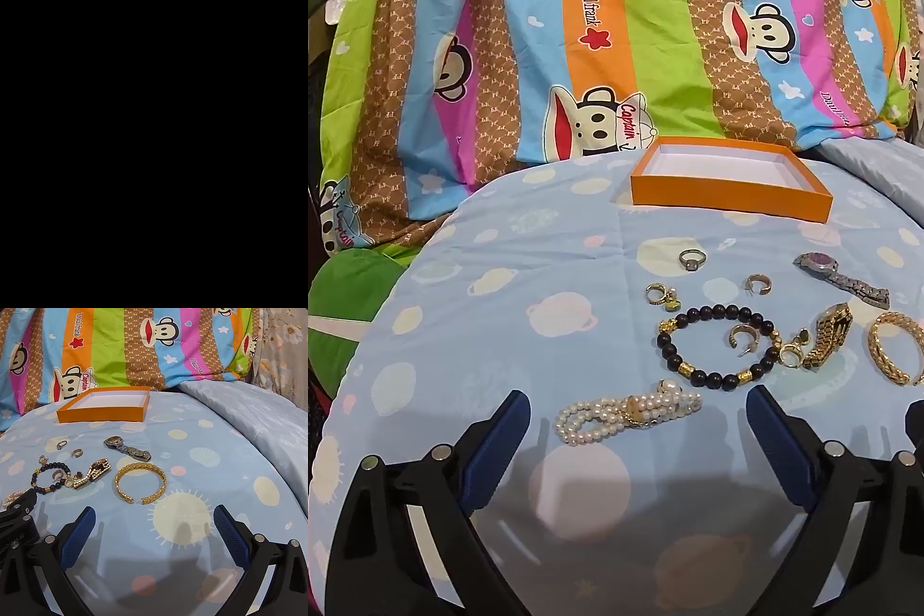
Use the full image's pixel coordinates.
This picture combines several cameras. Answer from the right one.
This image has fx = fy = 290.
Next: the surface at (855, 187) or the orange box at (731, 197), which is closer to the camera?

the orange box at (731, 197)

Say whether the bed at (470, 332) is located less than 9 cm from the camera that shot this. (Y/N)

N

Give the range difference of the surface at (535, 96) relative to the surface at (523, 371). A rough figure will do.

29 cm

Find the depth of the surface at (646, 260). A rough figure will do.

22 cm

Is the surface at (591, 273) more than 12 cm from where the picture was taken? (Y/N)

Y

How far does the orange box at (731, 197) sit from the surface at (535, 96)? A rough figure will do.

47 cm

What's the z-distance of the surface at (577, 344) from the camera? A rough figure will do.

17 cm

